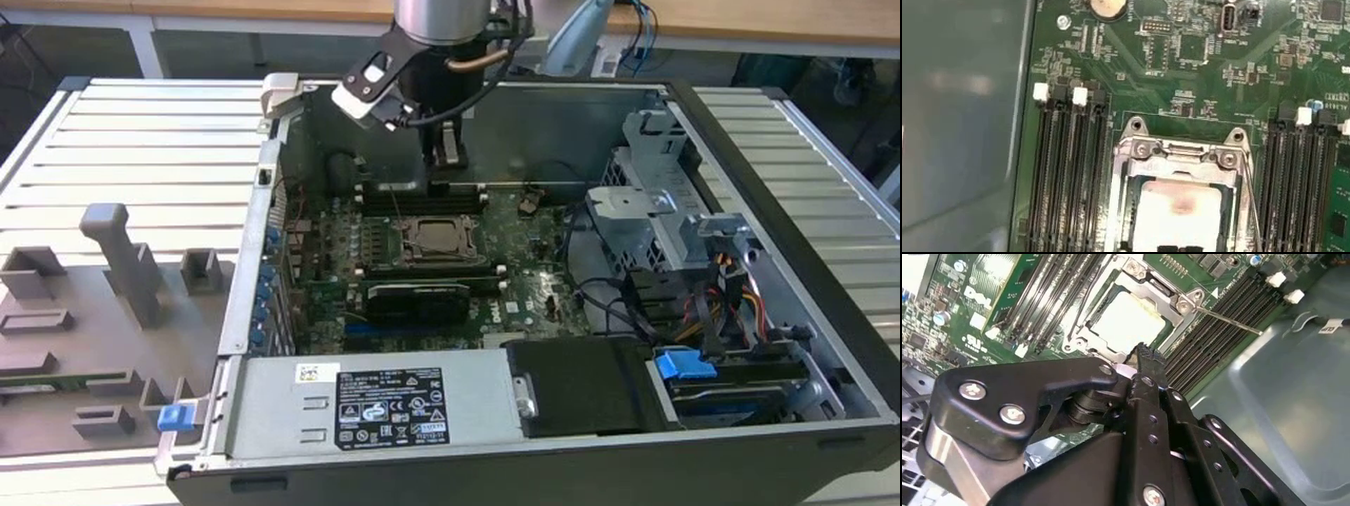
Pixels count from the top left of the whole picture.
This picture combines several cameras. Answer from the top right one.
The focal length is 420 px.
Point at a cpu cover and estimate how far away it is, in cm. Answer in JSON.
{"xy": [1182, 153], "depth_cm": 22.3}
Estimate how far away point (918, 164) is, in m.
0.14
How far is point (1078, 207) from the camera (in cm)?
22.7
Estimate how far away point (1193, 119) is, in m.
0.23
